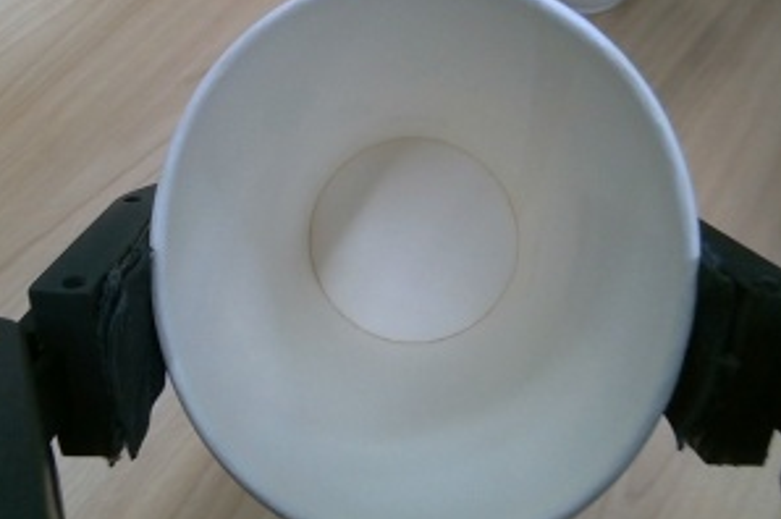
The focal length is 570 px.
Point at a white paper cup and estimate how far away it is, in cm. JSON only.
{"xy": [425, 234], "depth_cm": 13.1}
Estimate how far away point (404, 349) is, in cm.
12.3
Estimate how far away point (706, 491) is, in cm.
20.1
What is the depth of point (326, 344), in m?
0.11
